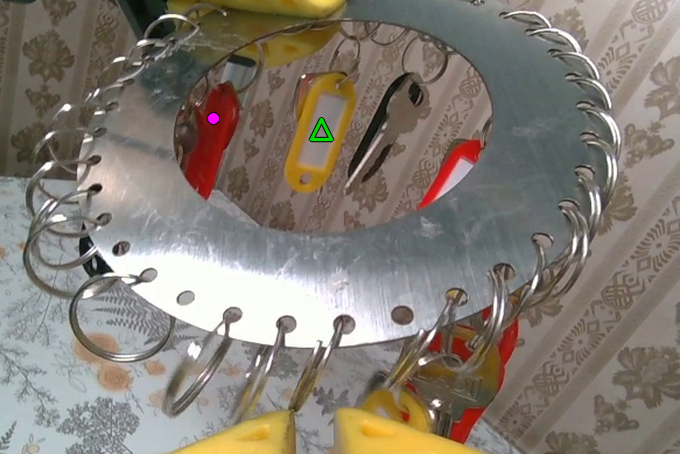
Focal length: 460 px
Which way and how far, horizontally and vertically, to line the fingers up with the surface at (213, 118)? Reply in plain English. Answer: 3.5 cm to the left and 4.8 cm up to line up with the surface at (213, 118).
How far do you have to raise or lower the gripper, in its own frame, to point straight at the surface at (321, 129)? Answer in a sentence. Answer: It's 4.0 cm up.
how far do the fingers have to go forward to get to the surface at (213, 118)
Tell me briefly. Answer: Approximately 9.9 cm.
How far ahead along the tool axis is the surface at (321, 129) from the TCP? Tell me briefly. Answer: Something like 12.0 cm.
